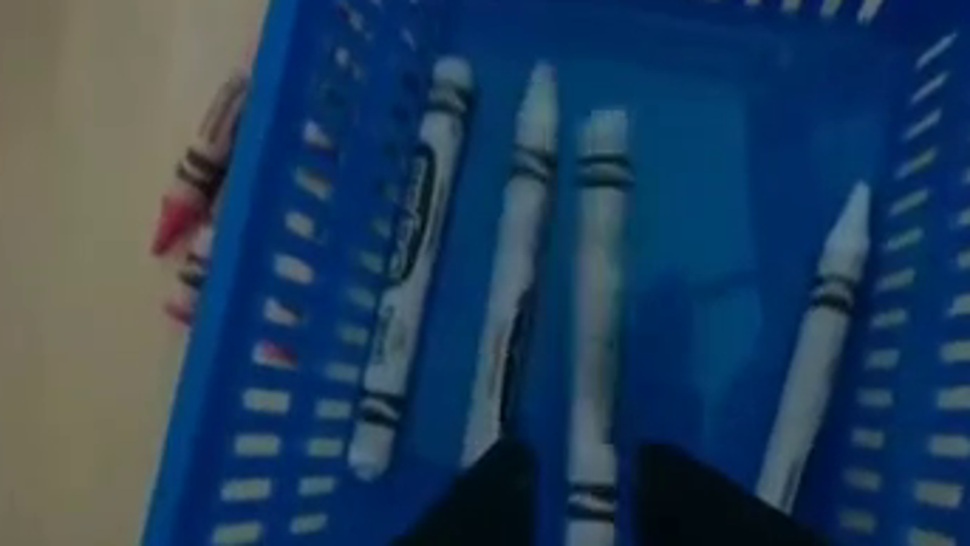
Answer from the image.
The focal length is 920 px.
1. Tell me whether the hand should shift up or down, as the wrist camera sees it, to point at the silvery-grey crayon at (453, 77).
up
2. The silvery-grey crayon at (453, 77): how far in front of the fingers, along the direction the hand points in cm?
8.9
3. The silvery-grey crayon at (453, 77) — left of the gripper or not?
Yes.
